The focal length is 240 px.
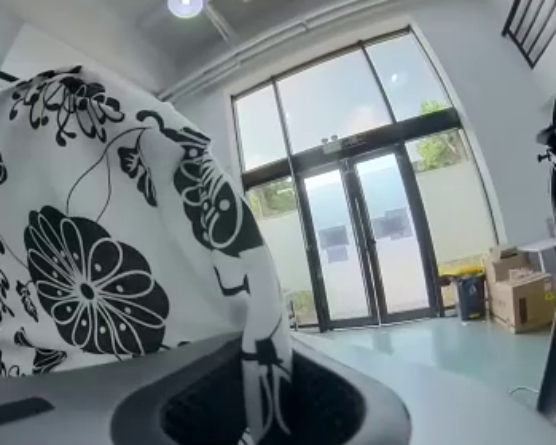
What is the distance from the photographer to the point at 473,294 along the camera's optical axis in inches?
90.85

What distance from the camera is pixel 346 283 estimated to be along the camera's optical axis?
3259 mm

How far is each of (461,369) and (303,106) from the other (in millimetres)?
3995

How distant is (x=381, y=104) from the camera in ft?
10.711

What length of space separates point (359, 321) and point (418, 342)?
985 mm

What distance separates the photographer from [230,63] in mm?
3750

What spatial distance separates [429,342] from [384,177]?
83.56 inches

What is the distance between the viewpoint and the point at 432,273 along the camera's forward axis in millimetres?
2795

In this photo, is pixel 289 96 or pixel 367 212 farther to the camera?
pixel 289 96

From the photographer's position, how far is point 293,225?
3.658 m

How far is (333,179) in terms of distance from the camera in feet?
11.378

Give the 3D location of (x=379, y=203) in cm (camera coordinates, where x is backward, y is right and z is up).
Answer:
(-317.4, 139.8, 25.6)

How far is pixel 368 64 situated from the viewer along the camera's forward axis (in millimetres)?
3352

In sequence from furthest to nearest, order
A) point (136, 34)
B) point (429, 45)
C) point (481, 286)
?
point (136, 34)
point (429, 45)
point (481, 286)

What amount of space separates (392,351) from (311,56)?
4.466 meters

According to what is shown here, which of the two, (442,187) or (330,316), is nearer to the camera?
(442,187)

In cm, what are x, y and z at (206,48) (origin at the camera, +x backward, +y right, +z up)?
(-422.7, -147.4, 359.6)
